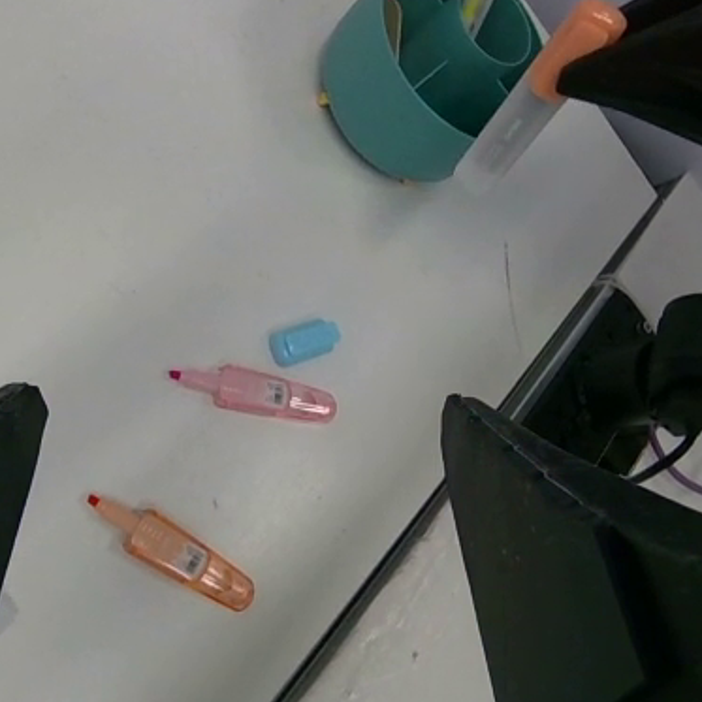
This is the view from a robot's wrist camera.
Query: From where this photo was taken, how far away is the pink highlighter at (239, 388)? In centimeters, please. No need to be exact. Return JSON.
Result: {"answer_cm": 46}
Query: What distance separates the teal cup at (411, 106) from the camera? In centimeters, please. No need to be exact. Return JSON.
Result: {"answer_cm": 47}
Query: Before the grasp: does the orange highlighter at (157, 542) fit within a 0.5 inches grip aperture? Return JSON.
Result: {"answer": false}
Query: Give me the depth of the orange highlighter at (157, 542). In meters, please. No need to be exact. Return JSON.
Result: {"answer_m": 0.41}
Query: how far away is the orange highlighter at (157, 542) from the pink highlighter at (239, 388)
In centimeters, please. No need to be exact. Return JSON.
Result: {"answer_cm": 10}
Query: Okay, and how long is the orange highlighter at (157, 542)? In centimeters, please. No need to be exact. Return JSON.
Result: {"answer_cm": 11}
